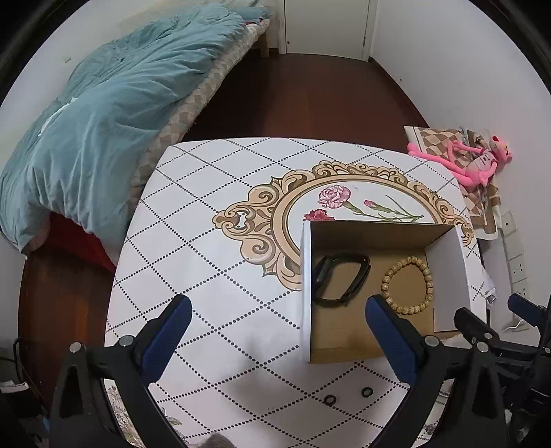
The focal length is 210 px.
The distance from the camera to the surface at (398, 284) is 0.218 m.
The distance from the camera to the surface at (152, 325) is 0.076 m.
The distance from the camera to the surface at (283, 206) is 0.270 m.
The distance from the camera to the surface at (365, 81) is 1.264 m.
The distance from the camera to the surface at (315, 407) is 0.168 m.
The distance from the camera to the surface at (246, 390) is 0.179 m.
